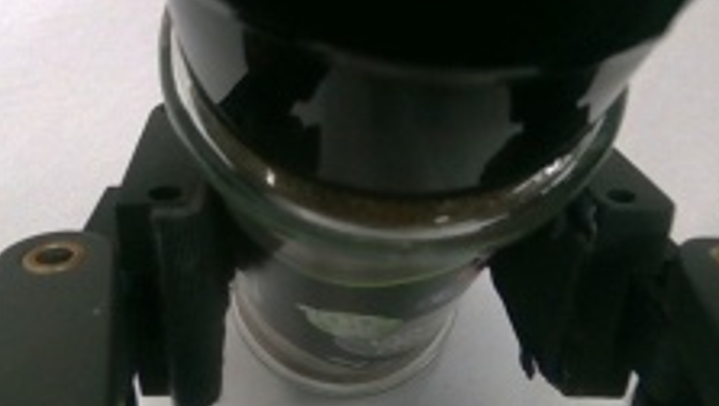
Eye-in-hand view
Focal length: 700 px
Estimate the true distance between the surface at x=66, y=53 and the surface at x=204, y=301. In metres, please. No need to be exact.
It comes to 0.11 metres.
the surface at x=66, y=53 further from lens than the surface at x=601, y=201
yes
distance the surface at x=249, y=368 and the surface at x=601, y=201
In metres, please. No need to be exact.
It comes to 0.08 metres.
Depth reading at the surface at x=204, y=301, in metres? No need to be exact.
It's 0.07 metres away.
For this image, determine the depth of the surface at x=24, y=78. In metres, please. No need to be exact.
Its depth is about 0.15 metres.
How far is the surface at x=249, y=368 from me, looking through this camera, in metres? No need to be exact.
Roughly 0.13 metres from the viewpoint.
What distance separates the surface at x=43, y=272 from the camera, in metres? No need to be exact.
Depth: 0.06 metres.
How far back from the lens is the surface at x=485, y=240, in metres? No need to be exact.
It's roughly 0.06 metres from the lens.
